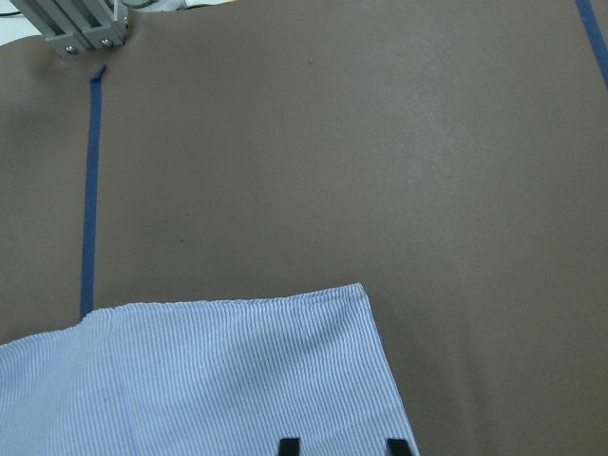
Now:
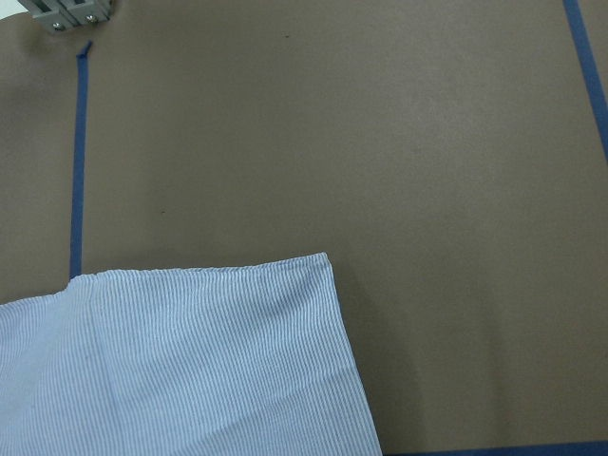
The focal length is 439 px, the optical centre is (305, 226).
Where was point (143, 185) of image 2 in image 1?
[163, 213]
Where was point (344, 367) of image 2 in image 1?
[389, 406]
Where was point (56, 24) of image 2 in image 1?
[69, 47]
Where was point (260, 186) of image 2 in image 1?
[288, 214]
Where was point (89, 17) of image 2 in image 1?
[105, 41]
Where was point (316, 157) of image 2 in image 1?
[346, 184]
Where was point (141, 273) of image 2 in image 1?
[163, 306]
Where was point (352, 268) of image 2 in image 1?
[389, 299]
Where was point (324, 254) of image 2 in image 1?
[359, 284]
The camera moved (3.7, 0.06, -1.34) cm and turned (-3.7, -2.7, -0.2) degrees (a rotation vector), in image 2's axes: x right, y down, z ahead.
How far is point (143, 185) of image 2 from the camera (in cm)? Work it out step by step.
Same point in image 1: (163, 213)
Lens distortion: small
With the camera's turn undone = (163, 213) rotated by (3.7, 2.7, 0.2) degrees = (185, 184)
Shift in x = 185 - 143 = 42 px
Pixels from centre = 185 - 305 = -120 px
Depth = (focal length * move right - pixels from centre * move ahead) / shift = (439 * 3.7 - (-120) * (-1.34)) / 42 = (1624.3 - 160.8) / 42 = 1463.5 / 42 = 34.8 cm
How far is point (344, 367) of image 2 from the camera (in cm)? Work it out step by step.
Same point in image 1: (389, 406)
Lens distortion: small
With the camera's turn undone = (389, 406) rotated by (3.7, 2.7, 0.2) degrees = (408, 376)
Shift in x = 408 - 344 = 64 px
Pixels from centre = 408 - 305 = 103 px
Depth = (focal length * move right - pixels from centre * move ahead) / shift = (439 * 3.7 - 103 * (-1.34)) / 64 = (1624.3 - (-138.02)) / 64 = 1762.32 / 64 = 27.5 cm
